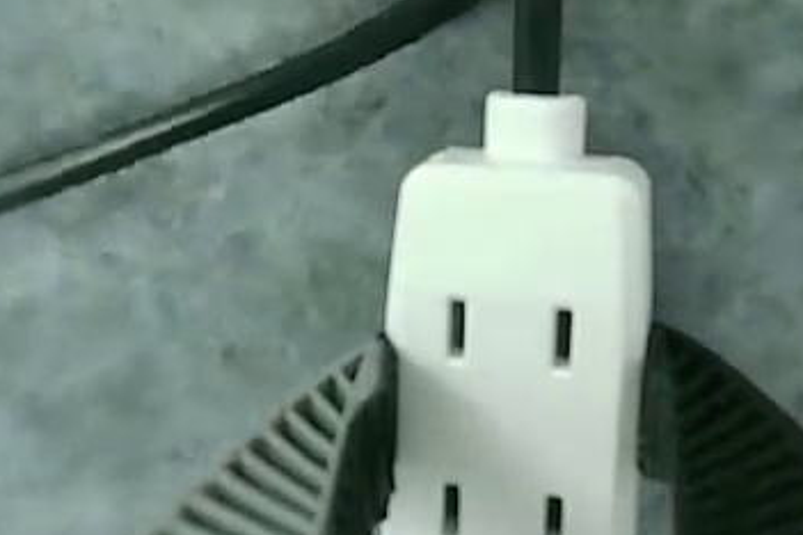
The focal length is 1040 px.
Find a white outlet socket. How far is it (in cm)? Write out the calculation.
Location: (509, 401)
Opposite edges: (385, 331), (646, 350)
Apparent size = √((646 − 385)² + (350 − 331)²) = 262 px
Physical size ≈ 2.9 cm
Distance from the camera = focal length × physical size / apparent size = 1040 × 2.9 / 262 = 11.5 cm
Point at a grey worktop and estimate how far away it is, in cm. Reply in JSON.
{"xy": [78, 387], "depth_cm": 13.5}
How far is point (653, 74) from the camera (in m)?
0.124
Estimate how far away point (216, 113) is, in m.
0.119
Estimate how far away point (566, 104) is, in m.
0.115
